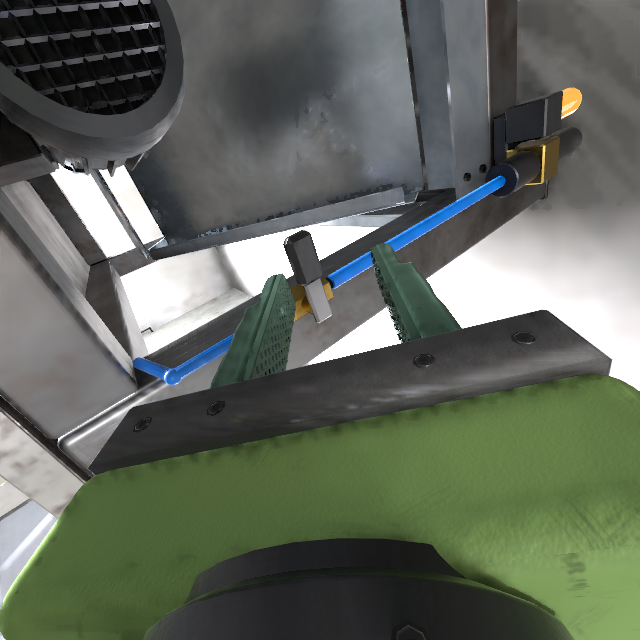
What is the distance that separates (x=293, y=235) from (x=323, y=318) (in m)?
0.071

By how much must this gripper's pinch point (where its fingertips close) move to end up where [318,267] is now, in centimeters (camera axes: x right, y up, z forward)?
(-0.8, 1.5, 5.0)

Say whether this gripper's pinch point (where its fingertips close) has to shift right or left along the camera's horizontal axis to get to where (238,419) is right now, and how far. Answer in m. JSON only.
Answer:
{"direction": "left", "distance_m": 0.025}

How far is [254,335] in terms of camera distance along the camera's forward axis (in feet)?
0.407

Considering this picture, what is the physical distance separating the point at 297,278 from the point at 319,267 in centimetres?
1.9

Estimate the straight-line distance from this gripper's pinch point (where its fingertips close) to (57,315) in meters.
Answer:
0.199

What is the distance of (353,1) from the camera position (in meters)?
0.436

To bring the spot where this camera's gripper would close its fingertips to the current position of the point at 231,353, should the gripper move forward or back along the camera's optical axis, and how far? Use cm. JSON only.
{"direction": "back", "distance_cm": 6.6}

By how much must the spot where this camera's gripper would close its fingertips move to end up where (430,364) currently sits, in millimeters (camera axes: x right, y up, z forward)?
(17, -34, -118)

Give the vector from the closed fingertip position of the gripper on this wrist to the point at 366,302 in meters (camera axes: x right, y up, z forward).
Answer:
(0.052, -0.003, 0.206)

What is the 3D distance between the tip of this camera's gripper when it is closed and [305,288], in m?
0.056

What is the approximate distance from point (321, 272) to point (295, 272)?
0.021m

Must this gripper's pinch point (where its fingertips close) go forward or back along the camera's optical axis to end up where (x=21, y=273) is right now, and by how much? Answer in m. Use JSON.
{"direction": "forward", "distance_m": 0.021}

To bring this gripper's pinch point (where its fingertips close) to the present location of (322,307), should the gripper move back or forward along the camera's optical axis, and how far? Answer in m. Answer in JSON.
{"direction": "forward", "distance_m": 0.066}

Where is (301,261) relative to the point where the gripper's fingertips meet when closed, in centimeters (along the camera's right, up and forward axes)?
(-2.0, 1.8, 4.0)

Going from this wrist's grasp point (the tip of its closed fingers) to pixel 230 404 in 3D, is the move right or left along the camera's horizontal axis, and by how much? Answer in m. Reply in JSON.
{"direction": "left", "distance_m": 0.028}

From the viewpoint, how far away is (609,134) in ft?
1.583

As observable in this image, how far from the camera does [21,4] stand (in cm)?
23.3

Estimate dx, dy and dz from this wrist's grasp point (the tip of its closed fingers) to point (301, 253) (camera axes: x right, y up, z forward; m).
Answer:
(-0.020, 0.023, 0.038)

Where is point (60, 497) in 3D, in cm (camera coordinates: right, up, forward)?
(-20.5, -14.0, 24.3)
